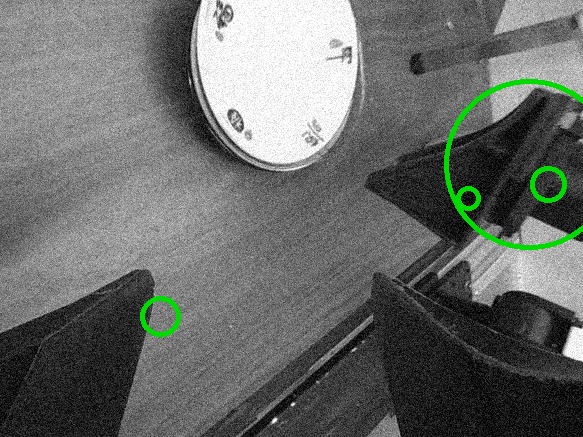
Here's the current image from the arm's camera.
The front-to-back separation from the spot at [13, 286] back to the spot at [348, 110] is 120 millimetres.
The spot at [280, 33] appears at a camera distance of 308 millimetres.
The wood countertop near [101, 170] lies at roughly 246 millimetres from the camera.
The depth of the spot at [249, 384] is 343 millimetres.
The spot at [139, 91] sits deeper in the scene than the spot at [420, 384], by 155 millimetres.
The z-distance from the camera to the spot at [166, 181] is 275 millimetres.
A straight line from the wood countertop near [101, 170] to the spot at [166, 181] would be 43 millimetres long.
